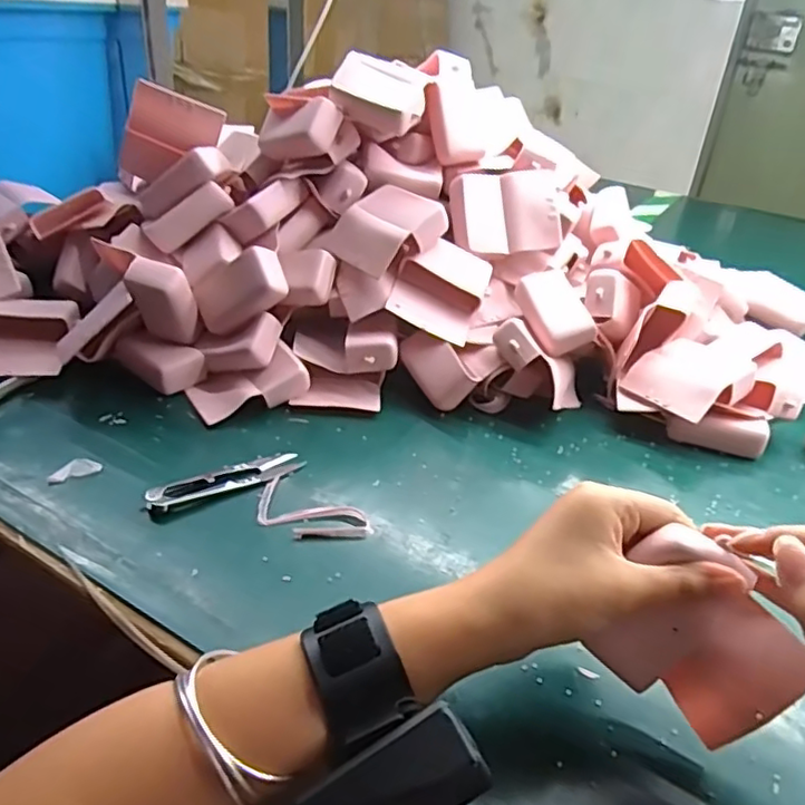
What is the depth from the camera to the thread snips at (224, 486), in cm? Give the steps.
Edges: (146, 508), (303, 462)
True size across the view ≈ 10.8 cm
Size in pixels = √((303 - 146)² + (508 - 462)²) = 164 px
Focal length ≈ 680 px
Depth = focal length × true size / size in pixels = 680 × 10.8 / 164 = 44.8 cm
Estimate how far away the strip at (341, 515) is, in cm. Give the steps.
Edges: (262, 490), (369, 535)
True size across the view ≈ 7.3 cm
Size in pixels = √((369 - 262)² + (535 - 490)²) = 116 px
Depth = focal length × true size / size in pixels = 680 × 7.3 / 116 = 42.8 cm
